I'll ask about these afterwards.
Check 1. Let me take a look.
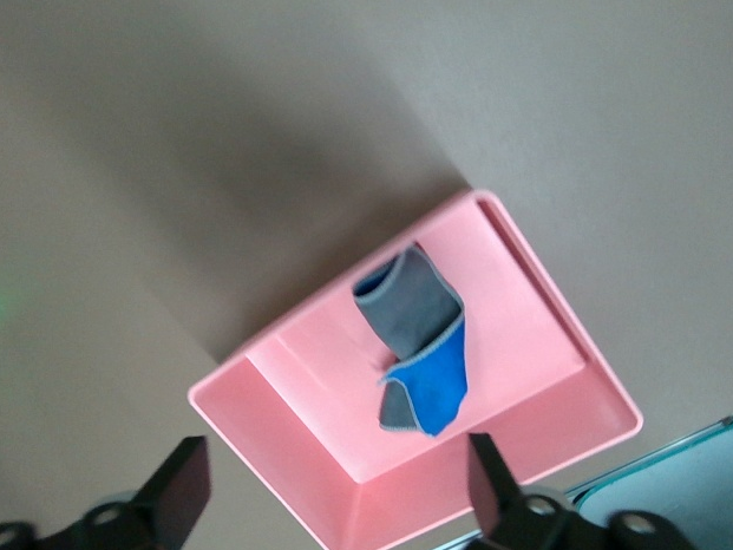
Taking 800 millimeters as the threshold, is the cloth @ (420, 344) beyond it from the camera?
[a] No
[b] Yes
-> a
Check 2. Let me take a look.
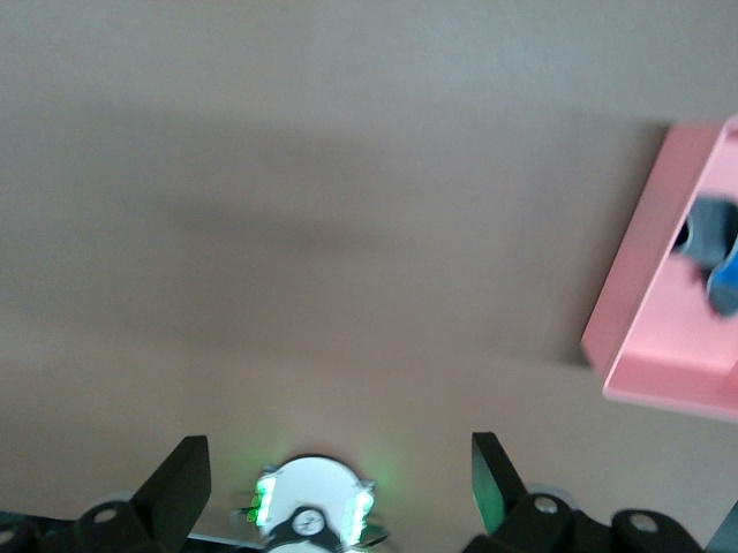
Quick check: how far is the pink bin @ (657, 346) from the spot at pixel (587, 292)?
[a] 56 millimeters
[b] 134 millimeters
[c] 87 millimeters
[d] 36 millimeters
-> b
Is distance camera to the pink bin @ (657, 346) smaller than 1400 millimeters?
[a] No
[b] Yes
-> b
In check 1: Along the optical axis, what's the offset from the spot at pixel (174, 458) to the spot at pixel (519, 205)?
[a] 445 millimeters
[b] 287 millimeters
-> b
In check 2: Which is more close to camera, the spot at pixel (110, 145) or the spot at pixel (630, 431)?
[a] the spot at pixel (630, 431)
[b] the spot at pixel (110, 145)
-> b
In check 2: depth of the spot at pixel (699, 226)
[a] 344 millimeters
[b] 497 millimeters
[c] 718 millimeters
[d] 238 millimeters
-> b
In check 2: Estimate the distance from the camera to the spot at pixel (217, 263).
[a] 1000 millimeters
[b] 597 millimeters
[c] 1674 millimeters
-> b
